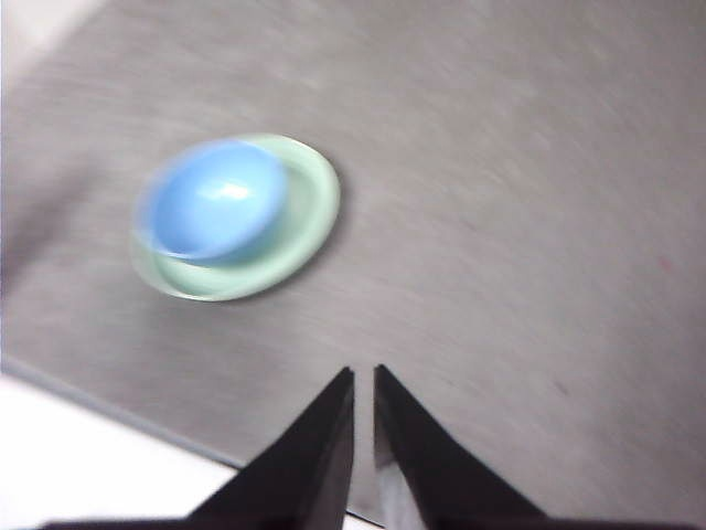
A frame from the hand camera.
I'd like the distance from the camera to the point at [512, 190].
About 0.462m
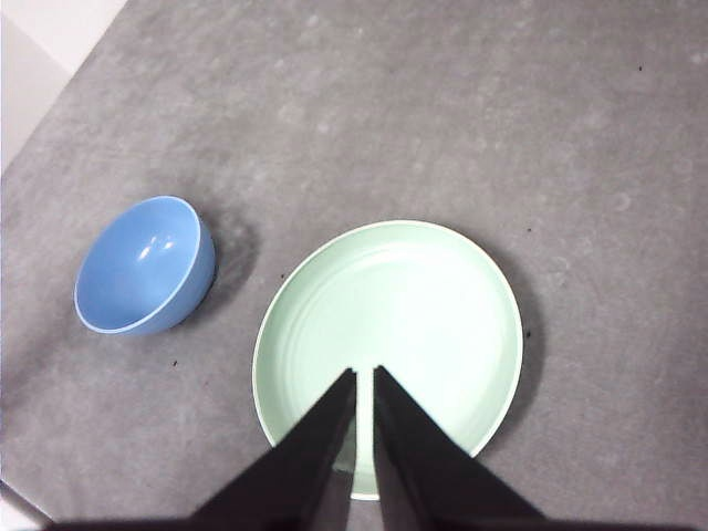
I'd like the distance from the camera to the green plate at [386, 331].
About 0.374m
